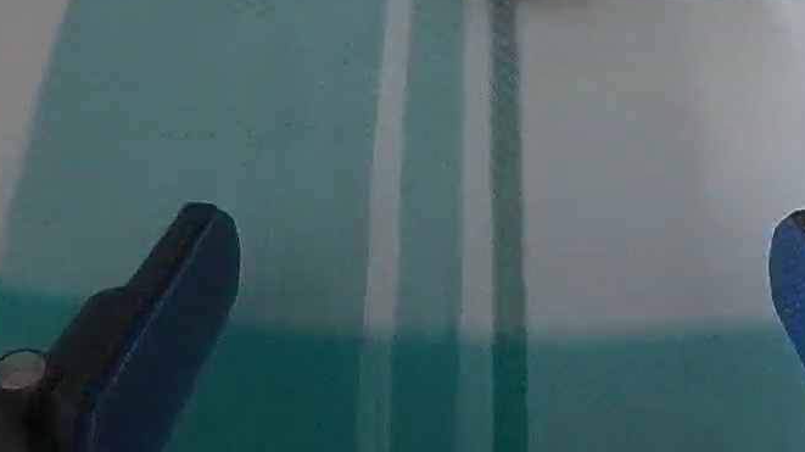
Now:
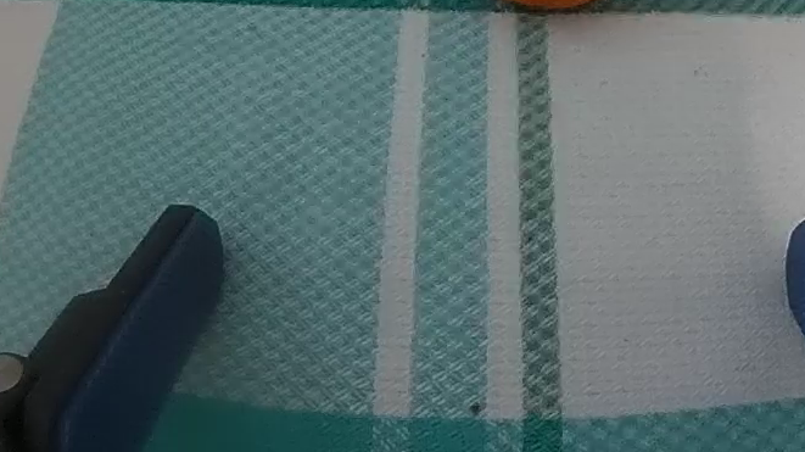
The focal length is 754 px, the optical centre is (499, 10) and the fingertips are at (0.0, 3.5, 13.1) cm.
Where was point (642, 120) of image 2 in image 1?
[601, 83]
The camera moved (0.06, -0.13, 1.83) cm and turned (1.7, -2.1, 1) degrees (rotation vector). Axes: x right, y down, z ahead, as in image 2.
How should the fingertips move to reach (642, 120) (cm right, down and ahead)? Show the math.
Match in image 1: (601, 83)
Lens distortion: too large to triangulate
Estimated depth ≈ 13.3 cm
Right of the camera = (x - centre x) × depth / focal length = (642 - 499) × 13.3 / 754 = 2.5 cm
Down from the camera = (y - centre y) × depth / focal length = (120 - 10) × 13.3 / 754 = 1.9 cm
From the fingertips = (right, down, depth) - fingertips = (2.5, 1.9, 13.3) - (0.0, 3.5, 13.1) = (2.5, -1.6, 0.2) cm
If I closed now, would that point be between the fingertips? maybe
